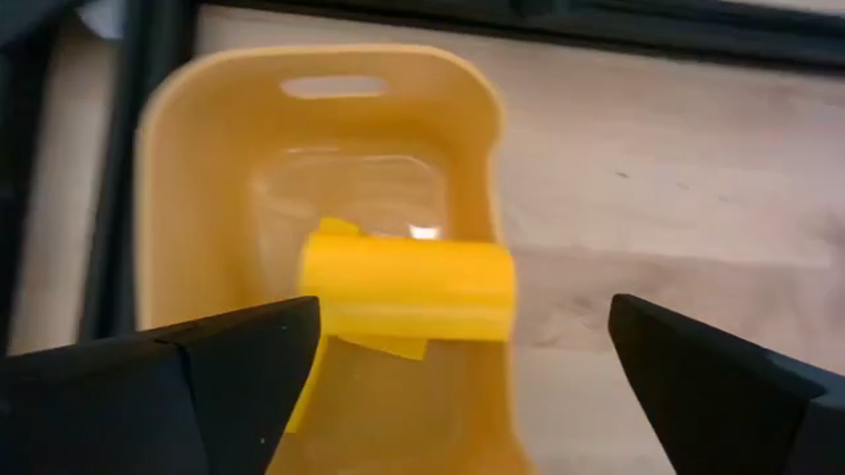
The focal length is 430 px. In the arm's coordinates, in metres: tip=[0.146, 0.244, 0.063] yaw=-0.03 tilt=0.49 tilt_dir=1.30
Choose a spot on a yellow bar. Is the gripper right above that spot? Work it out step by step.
Yellow bar: at (405, 290)
Spot straight below the gripper: (448, 312)
Gap right in the picture ≈ -0.013 m
Gap up in the picture ≈ 0.007 m
Picture right, in the arm's axes = (cos(yaw), sin(yaw)) = (cos(-0.03), sin(-0.03)) = (1.000, -0.030)
Picture up, in the arm's axes = (-sin(yaw), cos(yaw)) = (0.030, 1.000)
Move = gap right × picture right + gap up × picture up = -0.013 × (1.000, -0.030) + 0.007 × (0.030, 1.000) = (-0.013, 0.007) m
New position = tip + move = (0.146, 0.244) + (-0.013, 0.007) = (0.133, 0.251) m
Length of the move = √((-0.013)² + 0.007²) = 0.015 m
Lined up (within 0.02 m)? 0.015 < 0.02, so yes
